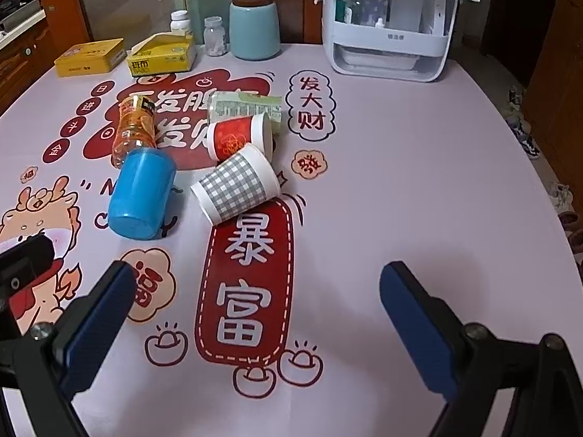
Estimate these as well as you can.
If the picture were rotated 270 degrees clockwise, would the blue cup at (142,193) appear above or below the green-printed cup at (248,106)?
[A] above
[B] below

B

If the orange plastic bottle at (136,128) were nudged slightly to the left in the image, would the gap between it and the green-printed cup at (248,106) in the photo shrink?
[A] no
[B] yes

A

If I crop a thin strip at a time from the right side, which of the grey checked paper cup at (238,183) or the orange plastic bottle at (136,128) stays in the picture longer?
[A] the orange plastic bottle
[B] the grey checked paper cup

A

